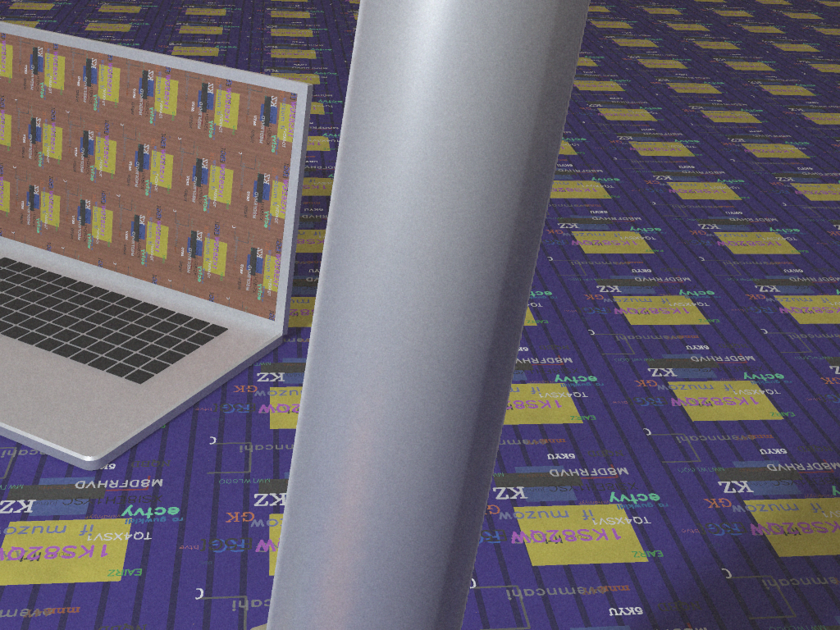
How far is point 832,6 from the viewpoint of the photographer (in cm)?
260.3

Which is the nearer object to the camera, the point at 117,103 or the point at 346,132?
the point at 346,132

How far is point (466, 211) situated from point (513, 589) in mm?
415

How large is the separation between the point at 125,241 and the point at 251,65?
2.877 ft

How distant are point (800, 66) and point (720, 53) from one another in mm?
150

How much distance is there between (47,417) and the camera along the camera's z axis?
2.595 ft

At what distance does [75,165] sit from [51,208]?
0.054m

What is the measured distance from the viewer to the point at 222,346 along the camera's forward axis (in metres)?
0.902

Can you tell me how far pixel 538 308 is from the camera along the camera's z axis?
102.7cm

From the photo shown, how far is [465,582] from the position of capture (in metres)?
0.361

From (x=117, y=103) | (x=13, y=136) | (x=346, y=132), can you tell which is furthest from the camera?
(x=13, y=136)

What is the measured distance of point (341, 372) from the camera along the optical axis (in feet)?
1.081

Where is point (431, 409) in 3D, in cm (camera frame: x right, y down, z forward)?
(0.4, 2.8, 32.5)

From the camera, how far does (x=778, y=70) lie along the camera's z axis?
6.457 ft

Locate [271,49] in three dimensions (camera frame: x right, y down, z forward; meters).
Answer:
(-0.260, -0.465, 1.898)

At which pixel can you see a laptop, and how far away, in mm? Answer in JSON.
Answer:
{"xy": [137, 235], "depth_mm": 979}

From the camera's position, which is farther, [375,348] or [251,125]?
[251,125]

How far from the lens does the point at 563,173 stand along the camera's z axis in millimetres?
1386
